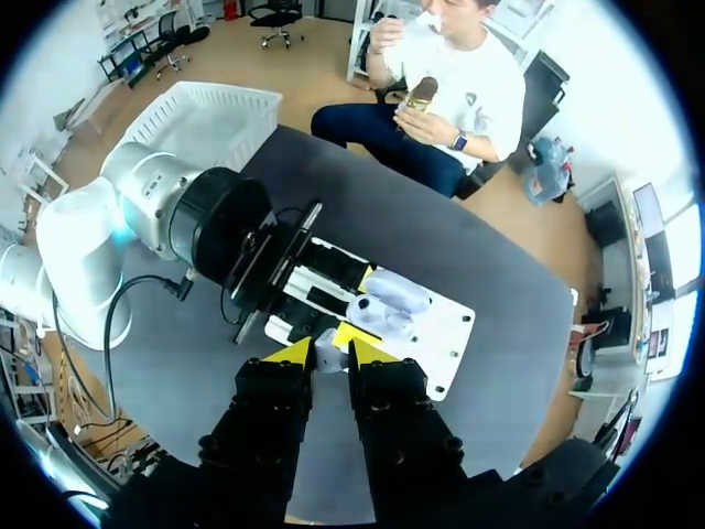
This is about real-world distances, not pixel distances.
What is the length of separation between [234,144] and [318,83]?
5.675ft

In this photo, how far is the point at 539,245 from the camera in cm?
129.4

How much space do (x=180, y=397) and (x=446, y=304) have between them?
461 millimetres

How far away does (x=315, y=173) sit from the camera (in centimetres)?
38.7

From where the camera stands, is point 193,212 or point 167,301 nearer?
point 193,212

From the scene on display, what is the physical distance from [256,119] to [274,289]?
30.3 centimetres

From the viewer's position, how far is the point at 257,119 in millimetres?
321

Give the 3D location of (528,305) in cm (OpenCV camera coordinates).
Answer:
(38.9, 10.1, 35.8)

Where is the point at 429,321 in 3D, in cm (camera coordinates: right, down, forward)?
(13.6, 9.8, 32.8)

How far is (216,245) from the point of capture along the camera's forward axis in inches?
4.63

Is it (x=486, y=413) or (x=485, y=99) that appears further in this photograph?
(x=485, y=99)

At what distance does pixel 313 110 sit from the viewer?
1408 mm

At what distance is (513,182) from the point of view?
1.427 metres

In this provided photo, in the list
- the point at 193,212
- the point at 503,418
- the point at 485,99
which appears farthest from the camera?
the point at 485,99

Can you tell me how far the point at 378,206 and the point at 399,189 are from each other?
5.8 cm

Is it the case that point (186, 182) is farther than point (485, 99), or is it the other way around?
point (485, 99)

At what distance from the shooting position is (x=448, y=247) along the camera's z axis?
0.372m

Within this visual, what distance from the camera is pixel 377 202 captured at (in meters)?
0.382

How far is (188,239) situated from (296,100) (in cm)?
176.3

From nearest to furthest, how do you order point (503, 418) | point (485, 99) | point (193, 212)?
point (193, 212), point (503, 418), point (485, 99)

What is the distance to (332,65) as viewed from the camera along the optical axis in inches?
63.19

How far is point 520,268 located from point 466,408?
0.975 feet

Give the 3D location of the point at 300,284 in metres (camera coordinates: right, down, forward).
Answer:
(-0.056, 0.039, 0.325)
